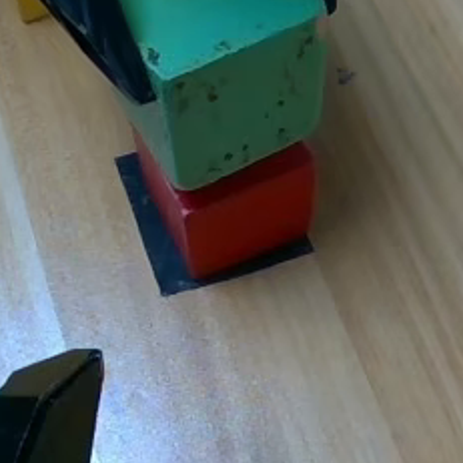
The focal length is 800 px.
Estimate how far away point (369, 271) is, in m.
0.245
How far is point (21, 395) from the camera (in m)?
0.103
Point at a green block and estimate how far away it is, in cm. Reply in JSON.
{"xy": [223, 11], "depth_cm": 16.5}
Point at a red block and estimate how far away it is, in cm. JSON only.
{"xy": [255, 211], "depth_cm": 22.2}
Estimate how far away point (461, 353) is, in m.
0.235
